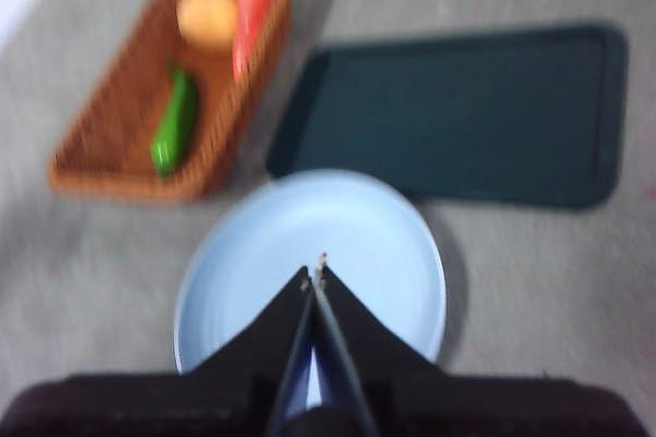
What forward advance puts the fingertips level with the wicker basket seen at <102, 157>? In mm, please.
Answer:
Roughly 354 mm.
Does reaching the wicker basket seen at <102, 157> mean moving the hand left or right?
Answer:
That's left.
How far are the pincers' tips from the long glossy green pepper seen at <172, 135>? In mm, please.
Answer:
366 mm from the fingertips.
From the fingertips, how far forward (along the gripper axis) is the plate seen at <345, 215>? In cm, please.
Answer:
Still 24.3 cm.
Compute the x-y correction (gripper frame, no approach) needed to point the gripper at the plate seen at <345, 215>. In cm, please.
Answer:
The in-plane displacement from the gripper axis to the plate seen at <345, 215> amounts to 2.4 cm to the right and 8.9 cm down.
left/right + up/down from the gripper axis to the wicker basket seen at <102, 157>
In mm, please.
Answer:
To center the wicker basket seen at <102, 157> on the tool axis, the gripper moves 206 mm to the left and 78 mm down.
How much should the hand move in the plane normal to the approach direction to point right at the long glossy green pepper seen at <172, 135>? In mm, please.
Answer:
Shift 131 mm to the left and 51 mm down.
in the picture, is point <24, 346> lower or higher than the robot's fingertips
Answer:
In the picture, point <24, 346> appears lower than the robot's fingertips.
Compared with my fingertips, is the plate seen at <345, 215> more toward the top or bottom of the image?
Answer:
The plate seen at <345, 215> is nearer the top of the image than the fingertips.
